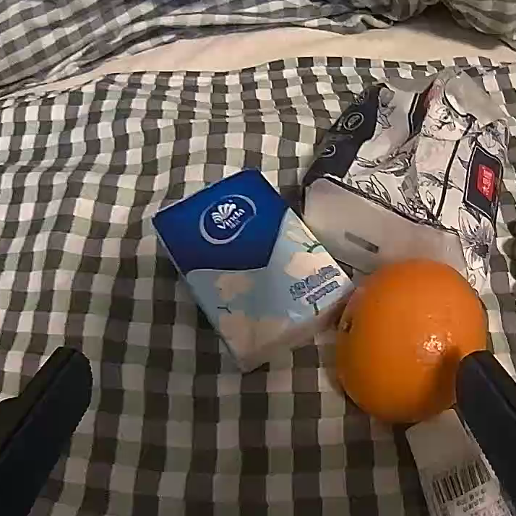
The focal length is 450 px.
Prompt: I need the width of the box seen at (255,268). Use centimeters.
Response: Approximately 5.2 centimeters.

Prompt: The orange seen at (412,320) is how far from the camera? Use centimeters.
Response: Depth: 12.6 centimeters.

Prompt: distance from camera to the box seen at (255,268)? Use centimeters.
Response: Around 16.6 centimeters.

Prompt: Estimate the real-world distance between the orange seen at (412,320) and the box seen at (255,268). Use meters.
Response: About 0.064 meters.

